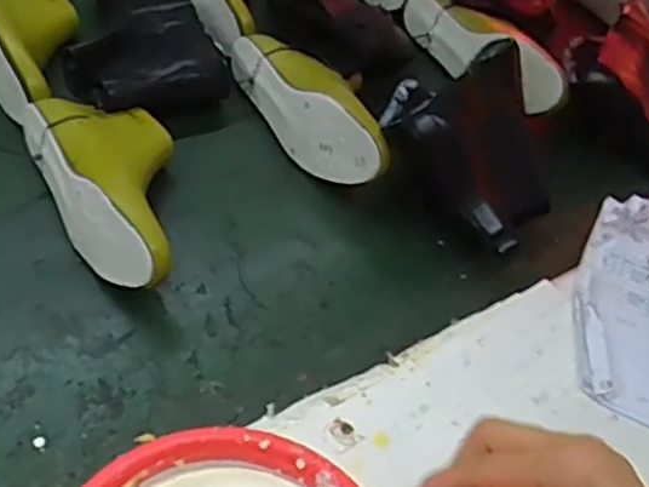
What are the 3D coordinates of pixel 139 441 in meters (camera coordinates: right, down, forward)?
(-0.106, 0.114, 0.413)

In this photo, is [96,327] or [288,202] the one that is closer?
[96,327]

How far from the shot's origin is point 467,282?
661mm

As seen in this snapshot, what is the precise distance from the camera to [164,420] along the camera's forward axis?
535mm

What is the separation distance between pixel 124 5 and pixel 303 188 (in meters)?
0.365

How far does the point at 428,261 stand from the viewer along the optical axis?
680 millimetres

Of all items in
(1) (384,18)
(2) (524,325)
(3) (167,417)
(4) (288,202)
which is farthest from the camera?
(1) (384,18)

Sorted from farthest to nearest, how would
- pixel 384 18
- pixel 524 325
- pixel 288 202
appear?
pixel 384 18 → pixel 288 202 → pixel 524 325

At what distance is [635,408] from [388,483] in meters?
0.205

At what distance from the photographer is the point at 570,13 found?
102.7 cm

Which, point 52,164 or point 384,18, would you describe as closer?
point 52,164

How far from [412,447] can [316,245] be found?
0.223m

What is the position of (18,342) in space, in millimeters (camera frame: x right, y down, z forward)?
(-242, 78, 565)

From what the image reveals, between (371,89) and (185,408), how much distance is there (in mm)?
421

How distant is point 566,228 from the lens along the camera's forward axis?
28.25 inches

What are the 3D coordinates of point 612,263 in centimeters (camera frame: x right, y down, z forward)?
(24.8, 1.7, 64.5)

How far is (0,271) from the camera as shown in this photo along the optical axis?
24.01 inches

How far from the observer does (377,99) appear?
801 millimetres

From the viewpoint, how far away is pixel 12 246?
626 mm

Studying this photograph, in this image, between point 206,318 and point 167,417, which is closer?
point 167,417

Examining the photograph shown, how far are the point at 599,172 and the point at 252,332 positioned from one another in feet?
1.340

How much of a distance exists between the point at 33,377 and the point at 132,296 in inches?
4.14

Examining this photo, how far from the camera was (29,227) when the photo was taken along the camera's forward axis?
0.639 metres
